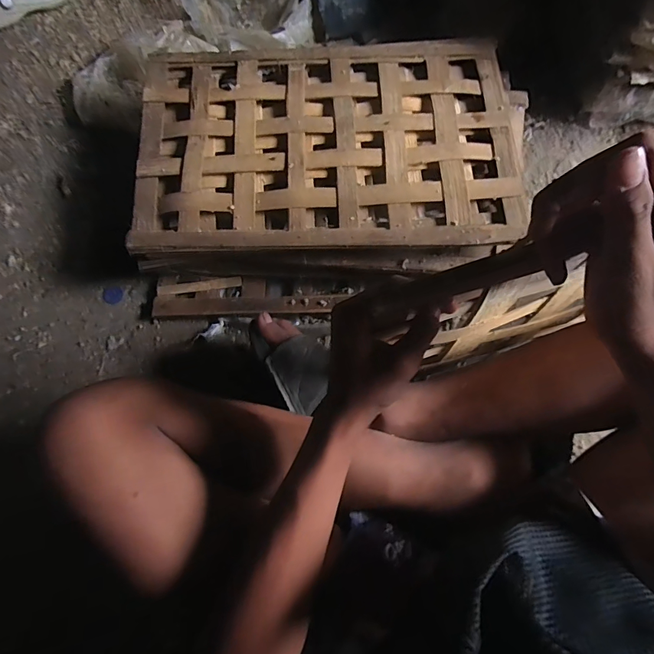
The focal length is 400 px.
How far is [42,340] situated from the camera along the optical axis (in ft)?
1.965

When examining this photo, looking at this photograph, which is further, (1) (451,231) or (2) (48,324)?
(2) (48,324)

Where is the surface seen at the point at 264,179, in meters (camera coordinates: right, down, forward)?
(-0.090, -0.212, 0.575)

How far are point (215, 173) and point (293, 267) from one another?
172 millimetres

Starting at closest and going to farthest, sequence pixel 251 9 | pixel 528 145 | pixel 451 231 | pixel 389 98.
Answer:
pixel 451 231
pixel 389 98
pixel 528 145
pixel 251 9

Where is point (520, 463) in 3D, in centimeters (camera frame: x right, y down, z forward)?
(20.9, 14.6, 43.2)

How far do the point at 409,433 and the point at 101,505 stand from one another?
11.96 inches

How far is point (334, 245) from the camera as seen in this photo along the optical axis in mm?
528

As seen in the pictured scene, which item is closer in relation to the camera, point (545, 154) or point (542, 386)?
point (542, 386)

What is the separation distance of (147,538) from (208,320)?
0.339 metres

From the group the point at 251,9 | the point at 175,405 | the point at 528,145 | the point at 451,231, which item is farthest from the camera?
the point at 251,9

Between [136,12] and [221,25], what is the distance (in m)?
0.200

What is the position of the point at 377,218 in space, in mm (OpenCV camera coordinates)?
(72, -155, 575)

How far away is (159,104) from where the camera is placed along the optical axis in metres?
0.609

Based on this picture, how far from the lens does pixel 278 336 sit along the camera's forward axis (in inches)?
19.77

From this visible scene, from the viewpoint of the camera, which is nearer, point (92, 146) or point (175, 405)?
point (175, 405)

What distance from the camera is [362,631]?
1.078ft

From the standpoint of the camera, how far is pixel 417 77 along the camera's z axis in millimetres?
612

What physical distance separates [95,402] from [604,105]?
853 millimetres

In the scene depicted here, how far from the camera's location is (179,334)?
60.3cm

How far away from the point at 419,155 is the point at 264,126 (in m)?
0.229

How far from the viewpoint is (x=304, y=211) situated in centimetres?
55.0

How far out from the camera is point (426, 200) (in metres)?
0.546
